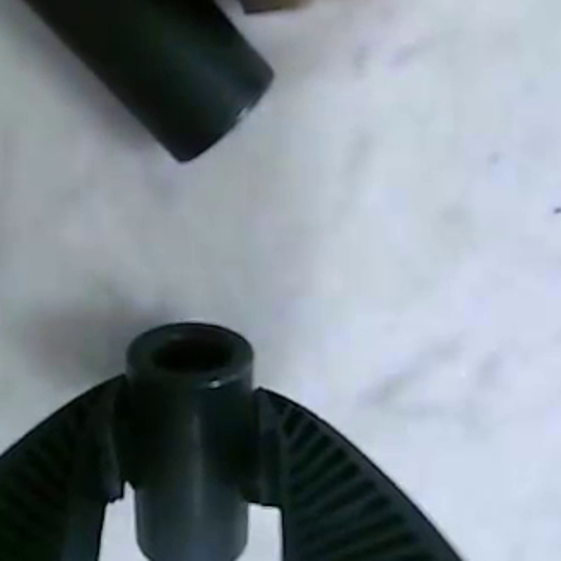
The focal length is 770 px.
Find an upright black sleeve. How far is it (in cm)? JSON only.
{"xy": [190, 486], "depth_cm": 11.0}
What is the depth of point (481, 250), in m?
0.125
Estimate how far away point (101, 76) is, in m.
0.102
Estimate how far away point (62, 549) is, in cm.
9.0
